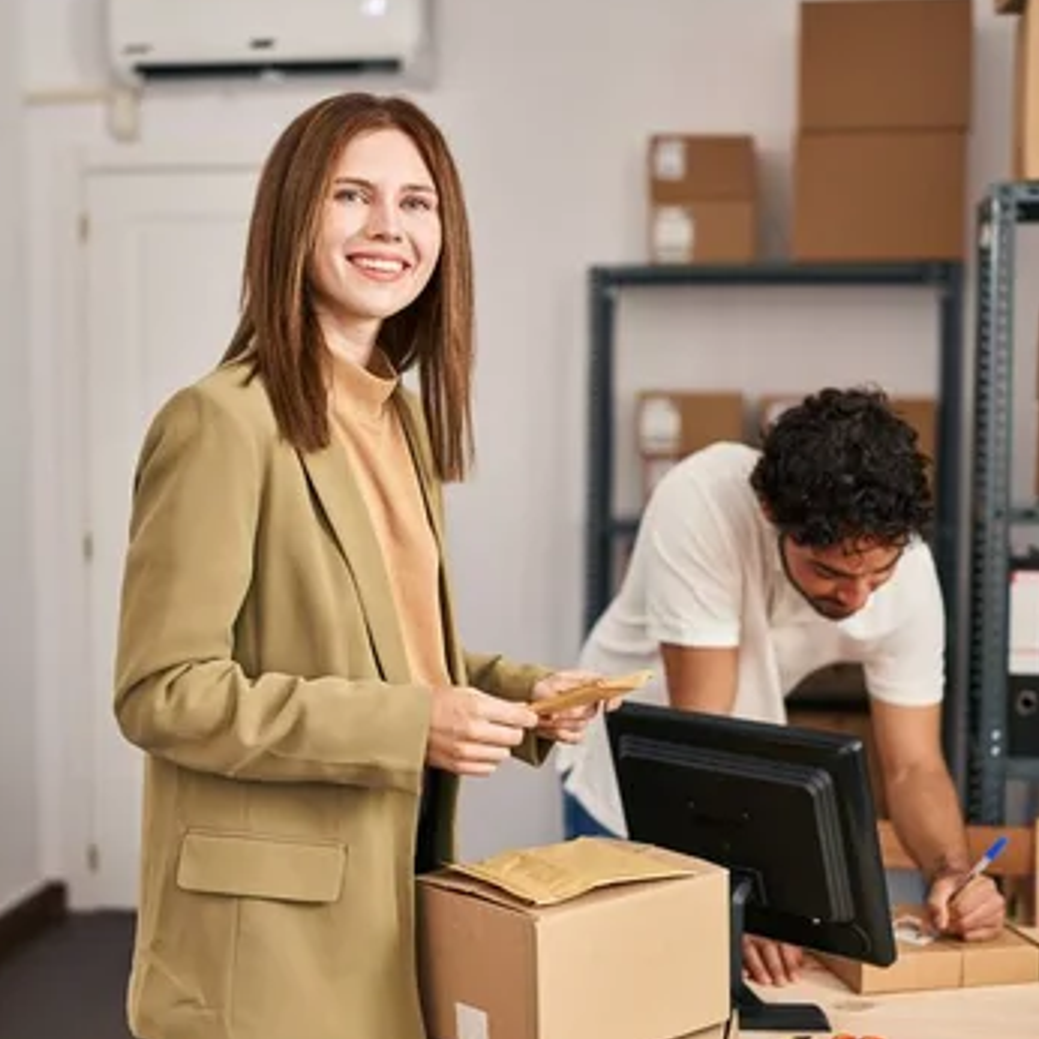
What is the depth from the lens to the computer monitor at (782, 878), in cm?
160.7
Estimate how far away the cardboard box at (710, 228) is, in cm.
380.1
